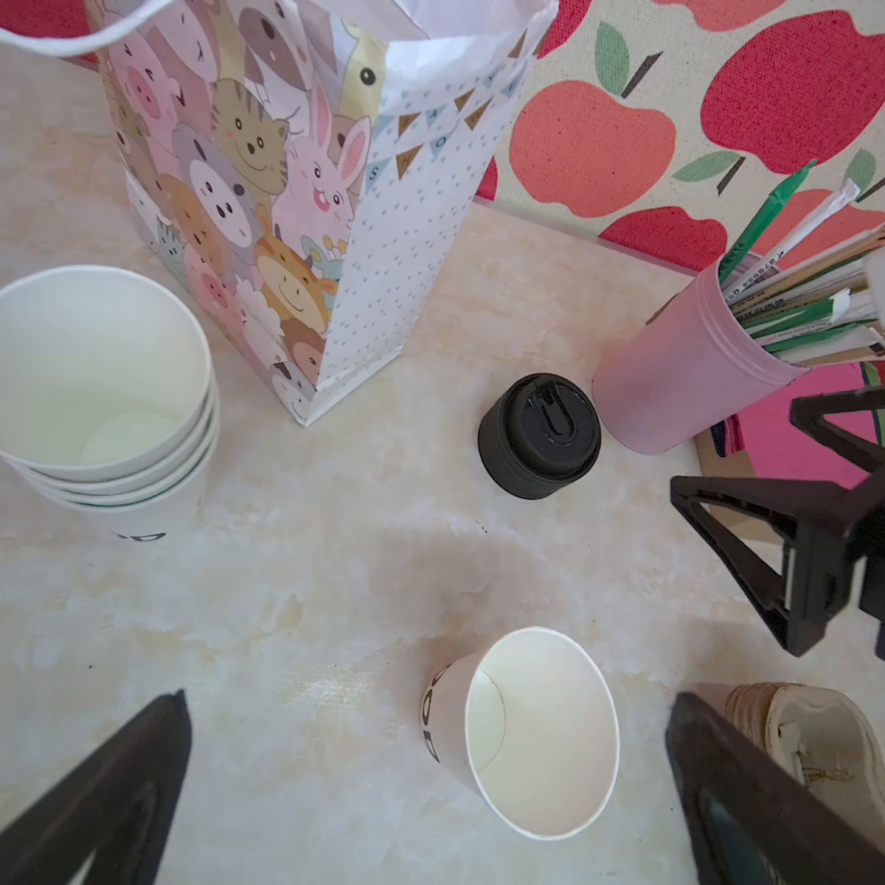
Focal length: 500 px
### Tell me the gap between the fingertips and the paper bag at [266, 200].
23.2 cm

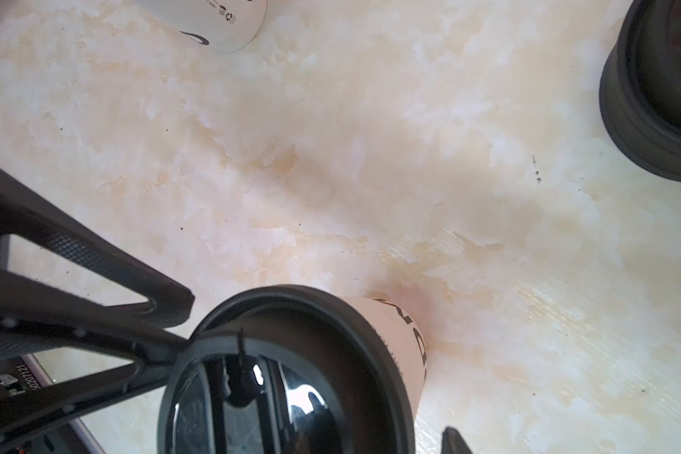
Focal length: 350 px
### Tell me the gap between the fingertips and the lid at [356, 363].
2.3 cm

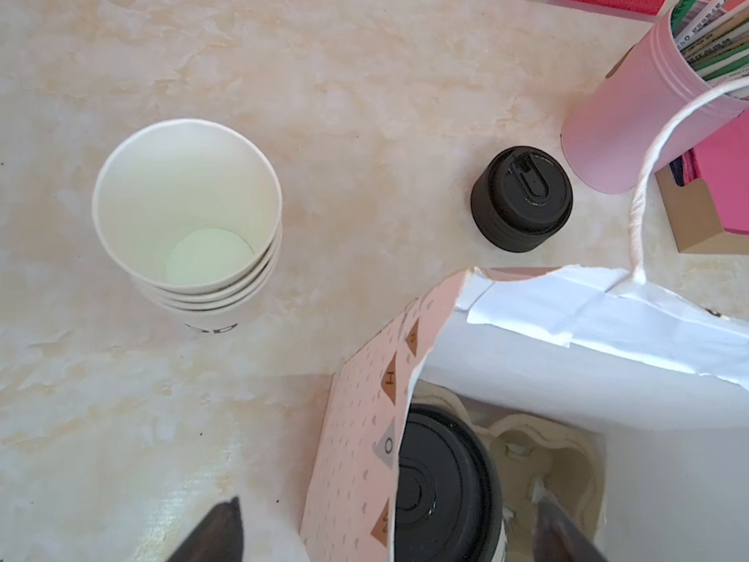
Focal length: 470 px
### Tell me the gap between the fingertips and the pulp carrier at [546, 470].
32.3 cm

